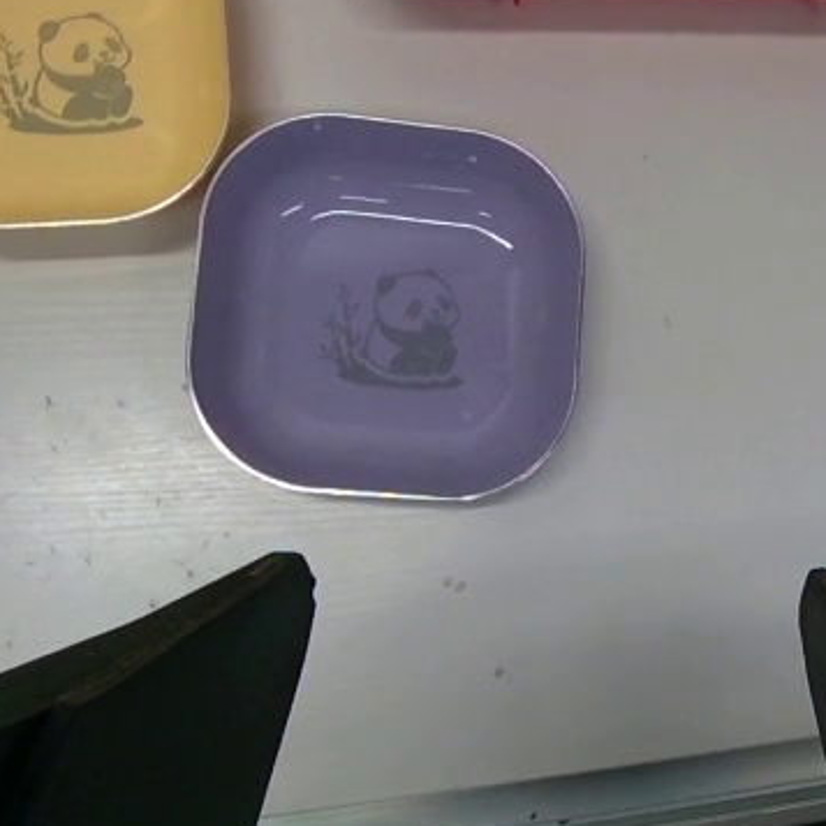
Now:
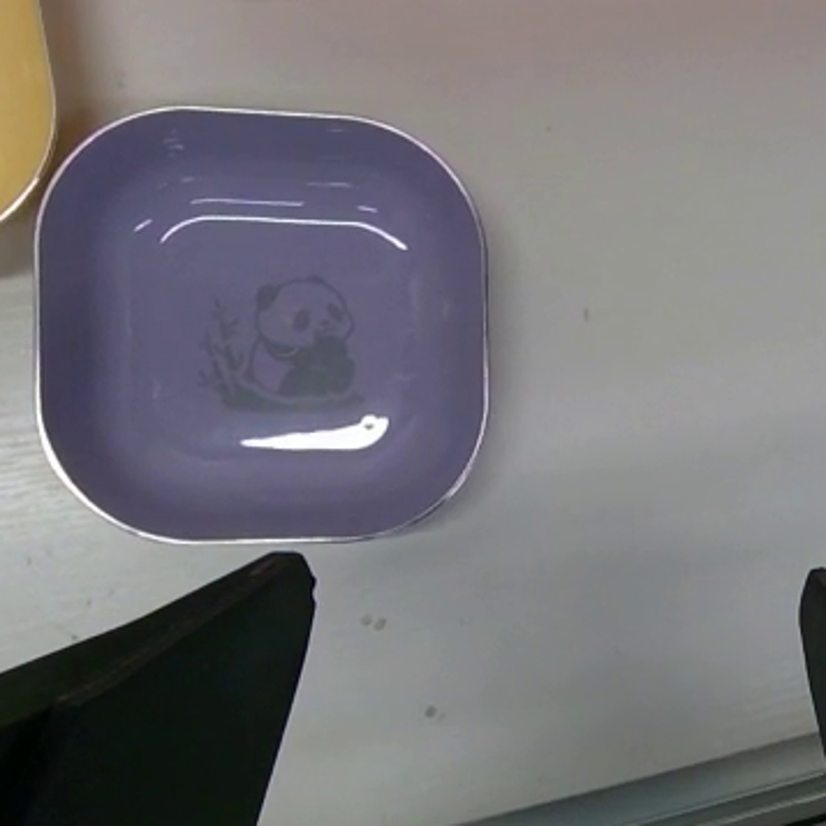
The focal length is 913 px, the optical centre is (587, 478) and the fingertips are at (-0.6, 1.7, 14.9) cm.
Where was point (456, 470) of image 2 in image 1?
[539, 450]
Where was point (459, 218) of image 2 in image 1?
[561, 225]
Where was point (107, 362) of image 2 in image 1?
[246, 331]
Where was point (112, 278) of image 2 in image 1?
[258, 259]
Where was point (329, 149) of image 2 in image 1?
[454, 158]
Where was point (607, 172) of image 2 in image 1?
[696, 197]
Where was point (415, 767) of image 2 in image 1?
[481, 723]
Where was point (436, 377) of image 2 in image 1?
[527, 367]
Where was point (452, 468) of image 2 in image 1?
[535, 448]
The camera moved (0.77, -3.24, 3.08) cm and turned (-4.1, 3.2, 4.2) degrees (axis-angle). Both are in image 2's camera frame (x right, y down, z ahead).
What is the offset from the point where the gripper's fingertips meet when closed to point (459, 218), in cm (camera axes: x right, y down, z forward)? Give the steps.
Same point in image 1: (561, 225)
Lens distortion: small
Without the rotation = (561, 225) rotated by (4.1, -3.2, -4.2) degrees = (487, 157)
Parallax in y = 157 − 218 = -61 px
Pixels from centre = 157 − 478 = -321 px
Depth = (focal length × move down − pixels from centre × move ahead) ÷ parallax = (913 × (-3.24) − (-321) × 3.08) ÷ (-61) = (-2958.12 − (-988.68)) ÷ (-61) = -1969.44 ÷ (-61) = 32.3 cm
Right of the camera = (x − centre x) × depth ÷ focal length = (459 − 587) × 32.3 ÷ 913 = -4.5 cm
Down from the camera = (y − centre y) × depth ÷ focal length = (218 − 478) × 32.3 ÷ 913 = -9.2 cm
Offset = (right, down, depth) − fingertips = (-4.5, -9.2, 32.3) − (-0.6, 1.7, 14.9) = (-3.9, -10.9, 17.4) cm
Would closing now pinch that exact spot? no
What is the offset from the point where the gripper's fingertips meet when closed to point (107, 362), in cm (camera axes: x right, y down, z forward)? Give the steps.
Same point in image 1: (246, 331)
Lens distortion: small
Without the rotation = (246, 331) rotated by (4.1, -3.2, -4.2) degrees = (169, 287)
Parallax in y = 287 − 362 = -75 px
Pixels from centre = 287 − 478 = -191 px
Depth = (focal length × move down − pixels from centre × move ahead) ÷ parallax = (913 × (-3.24) − (-191) × 3.08) ÷ (-75) = (-2958.12 − (-588.28)) ÷ (-75) = -2369.84 ÷ (-75) = 31.6 cm
Right of the camera ≈ -16.8 cm
Down from the camera ≈ -4.1 cm
Offset = (right, down, depth) − fingertips = (-16.8, -4.1, 31.6) − (-0.6, 1.7, 14.9) = (-16.2, -5.8, 16.7) cm
Would closing now pinch that exact spot? no
